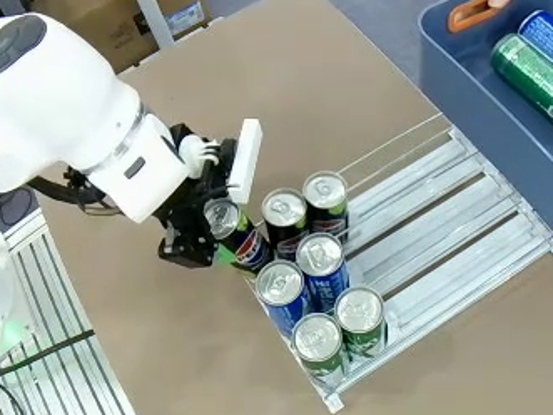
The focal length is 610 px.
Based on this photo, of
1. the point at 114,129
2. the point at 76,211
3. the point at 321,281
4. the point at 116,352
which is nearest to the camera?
the point at 114,129

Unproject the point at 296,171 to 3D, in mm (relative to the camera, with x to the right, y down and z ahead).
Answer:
(28, -52, 872)

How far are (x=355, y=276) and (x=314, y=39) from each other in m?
0.438

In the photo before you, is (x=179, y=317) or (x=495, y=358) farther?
(x=179, y=317)

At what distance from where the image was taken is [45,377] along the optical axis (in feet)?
3.075

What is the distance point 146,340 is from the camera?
792 mm

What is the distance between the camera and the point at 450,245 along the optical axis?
767mm

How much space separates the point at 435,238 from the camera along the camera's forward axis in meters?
0.776

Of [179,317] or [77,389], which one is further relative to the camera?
[77,389]

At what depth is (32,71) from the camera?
0.425 meters

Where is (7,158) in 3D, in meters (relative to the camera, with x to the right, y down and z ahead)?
(-0.226, -0.046, 0.473)

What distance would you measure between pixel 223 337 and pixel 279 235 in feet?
0.555

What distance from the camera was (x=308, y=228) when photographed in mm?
723

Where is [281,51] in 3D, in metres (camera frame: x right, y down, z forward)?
(0.003, -0.263, 0.993)

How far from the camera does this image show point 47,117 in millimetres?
451

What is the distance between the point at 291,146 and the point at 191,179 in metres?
0.362

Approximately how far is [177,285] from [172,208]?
0.875ft

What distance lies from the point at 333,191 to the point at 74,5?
1654 mm

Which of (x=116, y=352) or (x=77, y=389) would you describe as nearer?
(x=116, y=352)

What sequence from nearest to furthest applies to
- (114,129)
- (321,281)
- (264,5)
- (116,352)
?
(114,129) → (321,281) → (116,352) → (264,5)

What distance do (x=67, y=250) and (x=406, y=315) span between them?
514 millimetres

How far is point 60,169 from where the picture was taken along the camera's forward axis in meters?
0.956

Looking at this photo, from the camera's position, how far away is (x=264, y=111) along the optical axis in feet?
3.071
